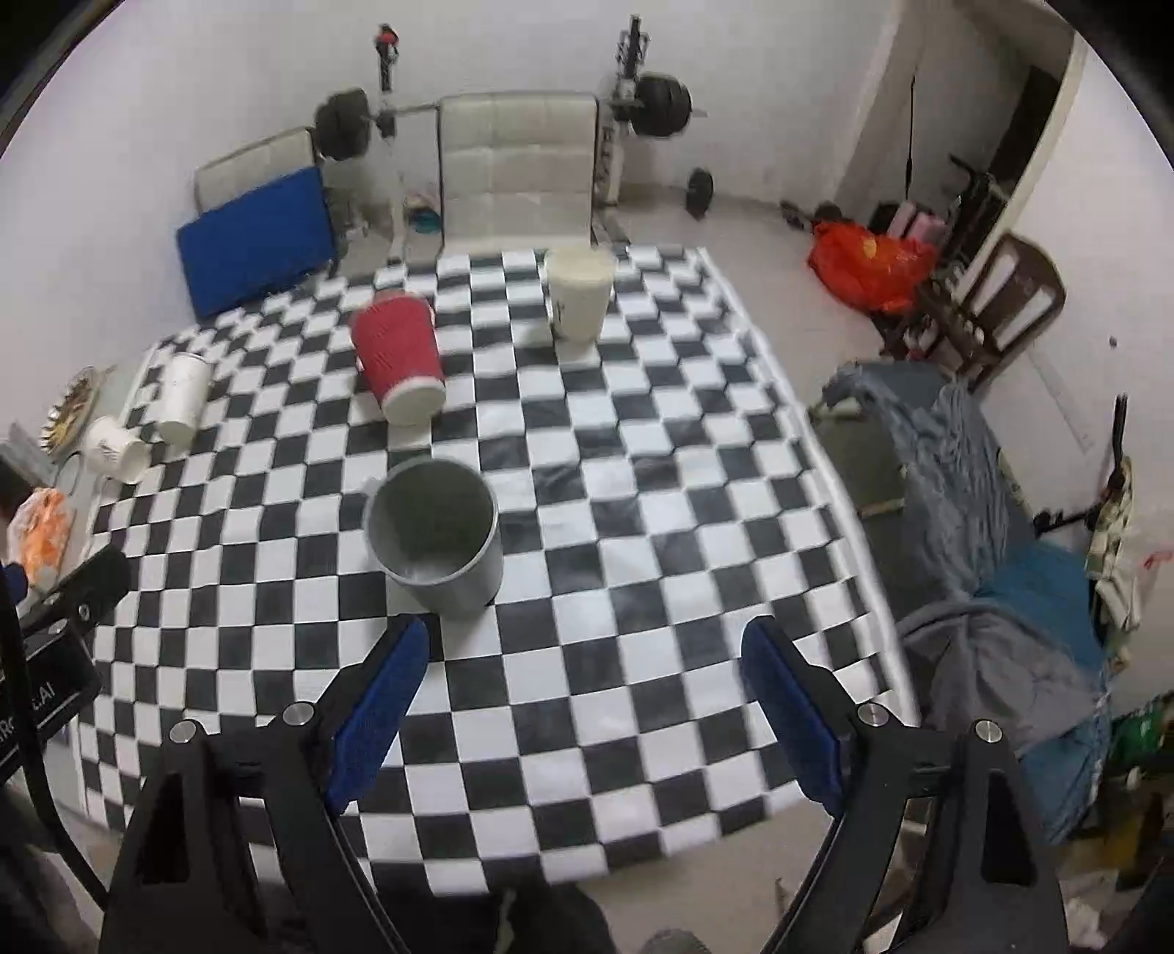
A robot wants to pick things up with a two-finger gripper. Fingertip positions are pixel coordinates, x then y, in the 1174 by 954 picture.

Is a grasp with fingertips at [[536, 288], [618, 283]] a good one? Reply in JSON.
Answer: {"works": true}

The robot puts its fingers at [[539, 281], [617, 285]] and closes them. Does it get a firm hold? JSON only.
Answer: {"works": true}

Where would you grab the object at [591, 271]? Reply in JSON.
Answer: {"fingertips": [[534, 281], [621, 289]]}

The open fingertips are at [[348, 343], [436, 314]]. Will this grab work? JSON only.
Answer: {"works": true}

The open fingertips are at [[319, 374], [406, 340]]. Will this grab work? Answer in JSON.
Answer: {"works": false, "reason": "finger_hits_object"}

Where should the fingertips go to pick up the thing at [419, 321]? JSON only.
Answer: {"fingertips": [[347, 345], [436, 319]]}

